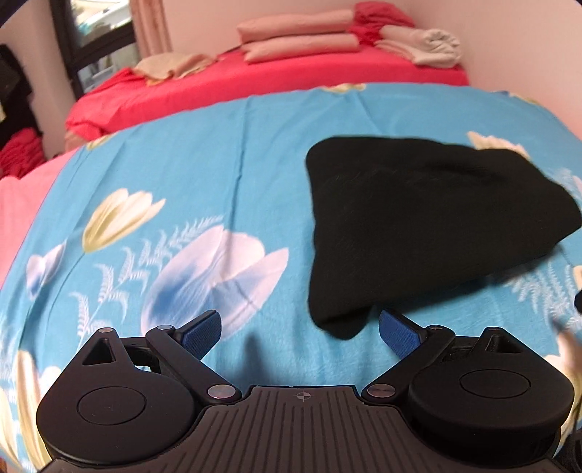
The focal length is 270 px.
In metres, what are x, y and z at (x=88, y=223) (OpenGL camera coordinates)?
(-0.310, 0.033, -0.305)

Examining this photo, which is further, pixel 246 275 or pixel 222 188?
pixel 222 188

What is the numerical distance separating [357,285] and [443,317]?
0.079 m

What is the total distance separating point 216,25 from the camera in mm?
1096

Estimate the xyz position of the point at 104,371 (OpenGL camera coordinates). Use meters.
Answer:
(-0.057, -0.036, -0.057)

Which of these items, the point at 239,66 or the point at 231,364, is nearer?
the point at 231,364

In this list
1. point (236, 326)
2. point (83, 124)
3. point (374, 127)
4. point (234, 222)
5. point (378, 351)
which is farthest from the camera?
point (83, 124)

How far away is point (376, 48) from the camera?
1026mm

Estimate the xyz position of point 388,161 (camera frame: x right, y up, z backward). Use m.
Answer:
(0.076, 0.074, -0.221)

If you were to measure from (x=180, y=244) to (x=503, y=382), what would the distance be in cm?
27.9

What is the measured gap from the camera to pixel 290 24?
0.794 metres

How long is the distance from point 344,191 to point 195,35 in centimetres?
162.7

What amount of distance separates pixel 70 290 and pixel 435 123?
57.6cm

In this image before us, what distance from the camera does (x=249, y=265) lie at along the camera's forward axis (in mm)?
230

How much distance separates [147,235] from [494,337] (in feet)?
1.057

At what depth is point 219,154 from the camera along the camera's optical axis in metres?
0.381

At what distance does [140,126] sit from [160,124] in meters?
0.061

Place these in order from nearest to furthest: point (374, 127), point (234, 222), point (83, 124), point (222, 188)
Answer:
point (234, 222)
point (222, 188)
point (374, 127)
point (83, 124)

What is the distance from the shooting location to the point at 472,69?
2.764ft

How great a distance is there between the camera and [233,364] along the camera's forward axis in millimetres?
172

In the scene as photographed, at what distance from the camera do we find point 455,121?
1.278 feet

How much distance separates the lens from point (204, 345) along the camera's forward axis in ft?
0.381

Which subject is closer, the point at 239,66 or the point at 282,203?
the point at 282,203
